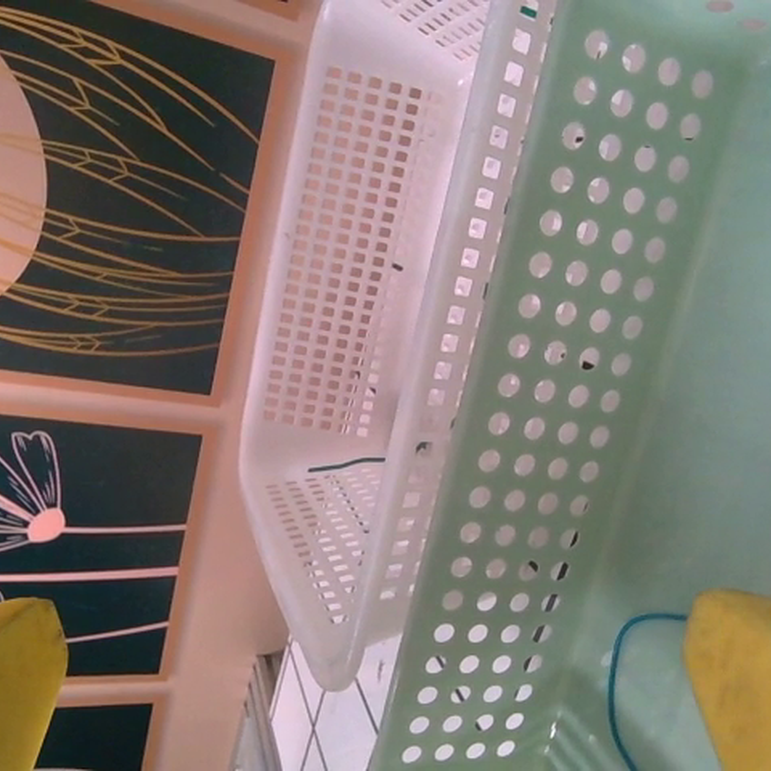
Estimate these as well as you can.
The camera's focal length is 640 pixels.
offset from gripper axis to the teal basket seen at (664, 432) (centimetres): right: 11.6 / down: 5.1
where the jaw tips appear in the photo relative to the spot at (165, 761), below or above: above
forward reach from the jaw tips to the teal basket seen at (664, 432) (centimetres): 14.5
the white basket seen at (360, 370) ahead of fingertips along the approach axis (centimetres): 36.6
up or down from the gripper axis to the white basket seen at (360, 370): down
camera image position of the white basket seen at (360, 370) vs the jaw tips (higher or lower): higher
